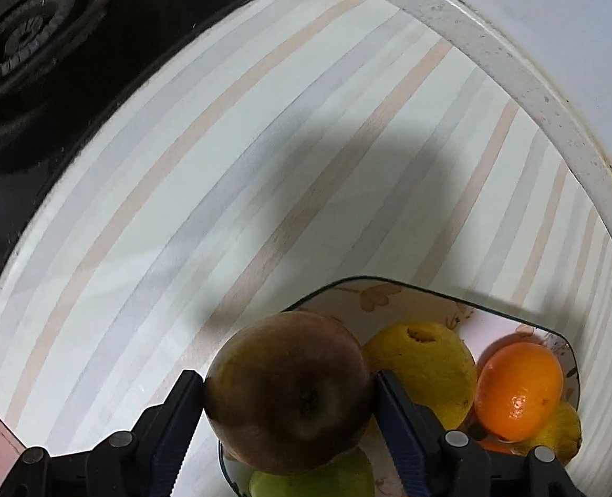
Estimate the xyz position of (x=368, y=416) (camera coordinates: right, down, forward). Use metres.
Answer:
(0.022, 0.057, 0.099)

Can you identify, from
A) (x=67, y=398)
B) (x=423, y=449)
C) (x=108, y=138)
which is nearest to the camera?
(x=423, y=449)

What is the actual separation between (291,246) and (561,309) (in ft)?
0.781

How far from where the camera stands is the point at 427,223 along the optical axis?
0.197 meters

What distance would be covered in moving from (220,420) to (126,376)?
10.1 centimetres

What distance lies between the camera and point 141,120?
17.7 cm

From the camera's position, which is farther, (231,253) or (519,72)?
(519,72)

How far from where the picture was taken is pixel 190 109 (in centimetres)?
18.4

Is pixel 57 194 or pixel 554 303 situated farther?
pixel 554 303

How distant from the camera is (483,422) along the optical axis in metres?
0.154

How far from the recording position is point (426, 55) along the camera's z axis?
0.730ft

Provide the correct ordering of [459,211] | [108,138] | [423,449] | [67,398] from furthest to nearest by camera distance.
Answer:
[459,211] > [108,138] > [67,398] > [423,449]

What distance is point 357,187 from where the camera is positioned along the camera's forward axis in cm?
19.2

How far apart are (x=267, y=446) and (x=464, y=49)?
323 millimetres

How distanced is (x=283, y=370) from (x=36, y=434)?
0.202 metres

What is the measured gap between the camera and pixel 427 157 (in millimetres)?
205

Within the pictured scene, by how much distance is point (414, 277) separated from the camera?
0.190 metres

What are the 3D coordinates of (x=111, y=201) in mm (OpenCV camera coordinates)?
(-116, -32, 167)

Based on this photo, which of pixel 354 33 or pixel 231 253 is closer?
pixel 231 253

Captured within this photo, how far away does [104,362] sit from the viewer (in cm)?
15.3

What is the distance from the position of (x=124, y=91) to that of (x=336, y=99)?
145 millimetres

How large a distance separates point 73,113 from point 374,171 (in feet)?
0.690

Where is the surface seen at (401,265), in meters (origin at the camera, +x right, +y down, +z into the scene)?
(0.058, 0.009, 0.190)
